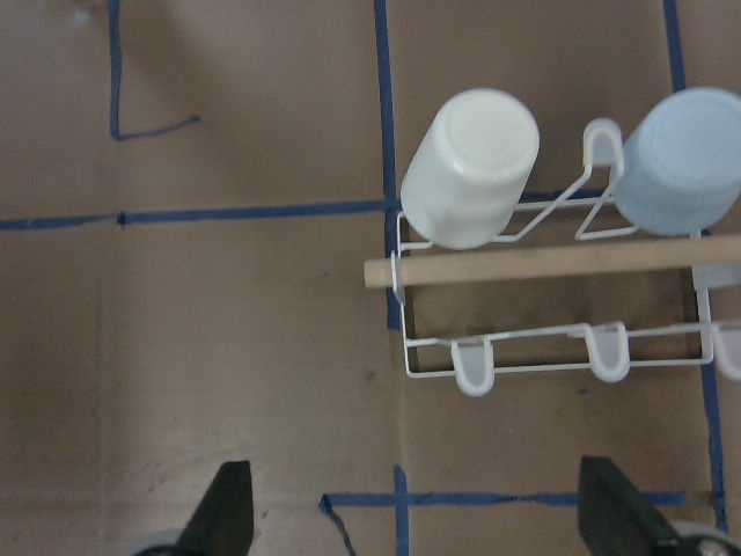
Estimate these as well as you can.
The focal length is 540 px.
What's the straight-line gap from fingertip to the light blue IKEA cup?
Approx. 8.5 inches.
